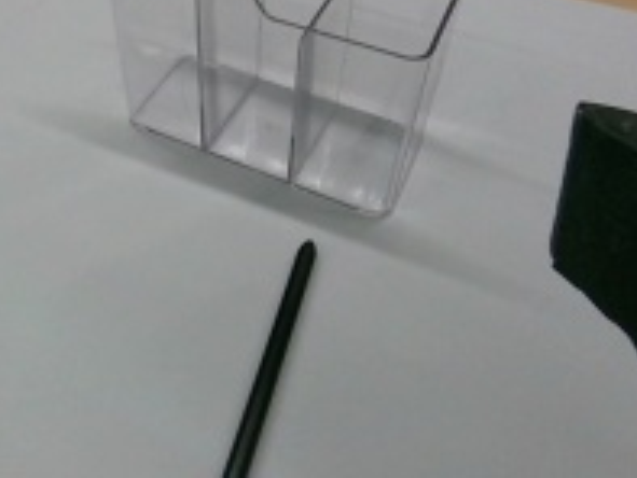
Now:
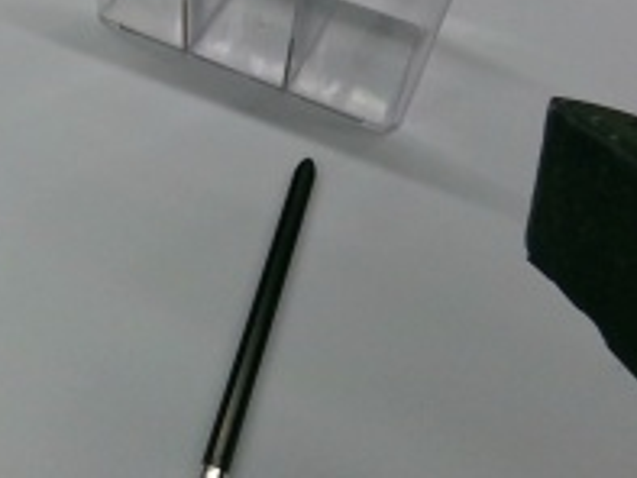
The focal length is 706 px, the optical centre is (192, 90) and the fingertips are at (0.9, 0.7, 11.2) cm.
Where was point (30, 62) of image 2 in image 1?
[69, 161]
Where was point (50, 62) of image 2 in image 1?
[86, 161]
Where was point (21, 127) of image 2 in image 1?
[58, 216]
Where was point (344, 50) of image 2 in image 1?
[343, 147]
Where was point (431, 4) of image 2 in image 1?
[405, 105]
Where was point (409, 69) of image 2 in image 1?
[395, 162]
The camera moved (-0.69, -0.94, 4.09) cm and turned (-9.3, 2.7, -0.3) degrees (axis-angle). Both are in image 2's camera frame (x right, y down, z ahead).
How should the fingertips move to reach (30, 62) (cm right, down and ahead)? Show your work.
Match in image 1: (69, 161)
Lens distortion: small
Corrected for the turn = (69, 161) rotated by (9.3, -2.7, 0.3) degrees = (35, 45)
Shift in y = 45 - 62 = -17 px
Pixels from centre = 45 - 90 = -45 px
Depth = (focal length * move down - pixels from centre * move ahead) / shift = (706 * (-0.94) - (-45) * 4.09) / (-17) = (-663.64 - (-184.05)) / (-17) = -479.59 / (-17) = 28.2 cm
Right of the camera = (x - centre x) * depth / focal length = (30 - 192) * 28.2 / 706 = -6.5 cm
Down from the camera = (y - centre y) * depth / focal length = (62 - 90) * 28.2 / 706 = -1.1 cm
From the fingertips = (right, down, depth) - fingertips = (-6.5, -1.1, 28.2) - (0.9, 0.7, 11.2) = (-7.4, -1.8, 17.0) cm
Between the fingers? no
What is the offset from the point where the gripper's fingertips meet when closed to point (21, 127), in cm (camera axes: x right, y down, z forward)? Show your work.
Match in image 1: (58, 216)
Lens distortion: small
Corrected for the turn = (58, 216) rotated by (9.3, -2.7, 0.3) degrees = (25, 100)
Shift in y = 100 - 127 = -27 px
Pixels from centre = 100 - 90 = 10 px
Depth = (focal length * move down - pixels from centre * move ahead) / shift = (706 * (-0.94) - 10 * 4.09) / (-27) = (-663.64 - 40.9) / (-27) = -704.54 / (-27) = 26.1 cm
Right of the camera = (x - centre x) * depth / focal length = (21 - 192) * 26.1 / 706 = -6.3 cm
Down from the camera = (y - centre y) * depth / focal length = (127 - 90) * 26.1 / 706 = 1.4 cm
From the fingertips = (right, down, depth) - fingertips = (-6.3, 1.4, 26.1) - (0.9, 0.7, 11.2) = (-7.2, 0.7, 14.9) cm
Between the fingers? no
